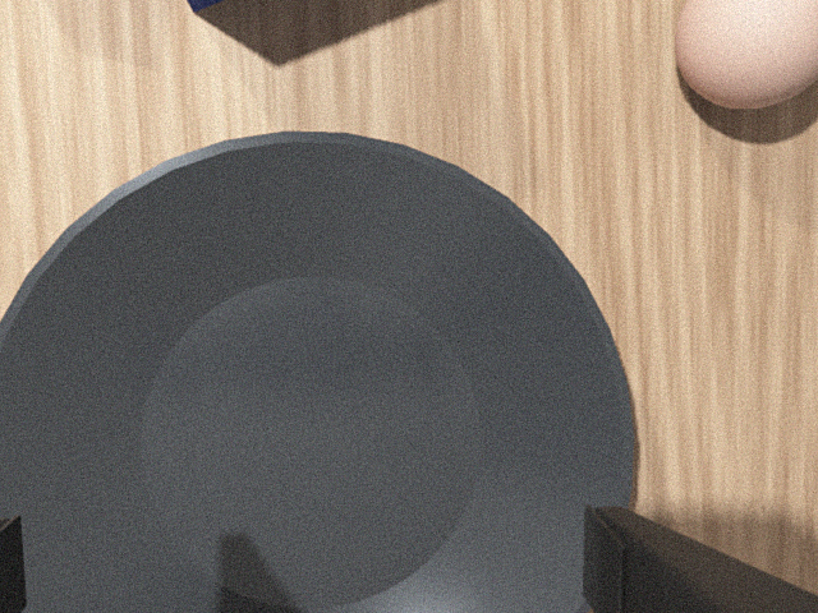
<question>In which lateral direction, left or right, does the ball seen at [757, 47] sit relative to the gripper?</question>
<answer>Hmm, right.</answer>
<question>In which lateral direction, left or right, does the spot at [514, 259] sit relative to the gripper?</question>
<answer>Hmm, right.</answer>
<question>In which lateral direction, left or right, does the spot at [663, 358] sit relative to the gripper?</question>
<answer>Hmm, right.</answer>
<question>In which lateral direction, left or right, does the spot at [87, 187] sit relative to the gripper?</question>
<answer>Hmm, left.</answer>
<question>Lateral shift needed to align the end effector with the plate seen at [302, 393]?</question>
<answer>That's 0.007 m left.</answer>
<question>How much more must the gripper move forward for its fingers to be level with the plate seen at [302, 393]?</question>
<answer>Roughly 0.085 m ahead of the tips.</answer>
